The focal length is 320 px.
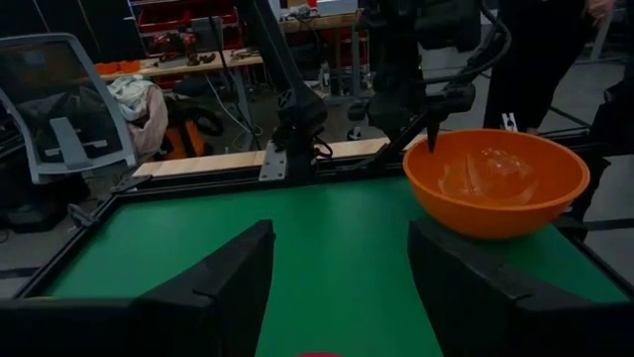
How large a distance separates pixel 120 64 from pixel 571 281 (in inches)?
116.67

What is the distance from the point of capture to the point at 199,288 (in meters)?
0.062

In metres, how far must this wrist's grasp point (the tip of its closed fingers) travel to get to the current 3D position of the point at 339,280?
0.319

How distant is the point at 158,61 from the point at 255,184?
249.8 centimetres

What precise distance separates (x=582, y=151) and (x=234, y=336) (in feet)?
2.549

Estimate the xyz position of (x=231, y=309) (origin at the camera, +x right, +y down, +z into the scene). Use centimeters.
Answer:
(-1.8, 2.7, 6.7)

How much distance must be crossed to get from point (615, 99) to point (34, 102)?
217.9 centimetres

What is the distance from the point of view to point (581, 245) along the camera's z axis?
1.355 ft

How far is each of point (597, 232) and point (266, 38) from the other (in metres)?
2.044

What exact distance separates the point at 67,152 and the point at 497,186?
1.920m

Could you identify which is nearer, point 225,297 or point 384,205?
point 225,297

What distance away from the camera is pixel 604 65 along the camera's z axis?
3889mm

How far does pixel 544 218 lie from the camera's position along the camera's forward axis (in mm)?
363

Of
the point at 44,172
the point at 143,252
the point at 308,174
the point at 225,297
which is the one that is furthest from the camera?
the point at 44,172

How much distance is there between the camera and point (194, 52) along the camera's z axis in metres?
2.600

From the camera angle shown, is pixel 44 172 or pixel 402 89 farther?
pixel 44 172

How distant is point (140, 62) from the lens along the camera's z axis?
253.6 centimetres

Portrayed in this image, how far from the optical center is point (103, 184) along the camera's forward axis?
8.101 feet

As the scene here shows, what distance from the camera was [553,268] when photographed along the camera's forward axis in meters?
0.387

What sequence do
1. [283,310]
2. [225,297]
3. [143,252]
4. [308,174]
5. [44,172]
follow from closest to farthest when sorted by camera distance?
[225,297]
[283,310]
[143,252]
[308,174]
[44,172]

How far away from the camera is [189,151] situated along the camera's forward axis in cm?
234.0

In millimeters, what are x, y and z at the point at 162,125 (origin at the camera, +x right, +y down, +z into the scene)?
(-901, -321, 1838)

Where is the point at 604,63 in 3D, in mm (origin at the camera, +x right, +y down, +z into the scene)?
(3527, -1449, 3923)

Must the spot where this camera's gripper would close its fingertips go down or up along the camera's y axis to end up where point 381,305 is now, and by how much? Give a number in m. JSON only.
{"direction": "down", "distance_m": 0.125}

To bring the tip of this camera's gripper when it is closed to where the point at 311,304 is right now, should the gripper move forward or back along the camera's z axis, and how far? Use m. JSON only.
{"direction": "forward", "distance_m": 0.272}

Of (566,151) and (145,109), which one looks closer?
(566,151)

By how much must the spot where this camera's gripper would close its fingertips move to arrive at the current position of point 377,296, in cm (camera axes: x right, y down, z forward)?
(6.0, 11.8, 27.3)
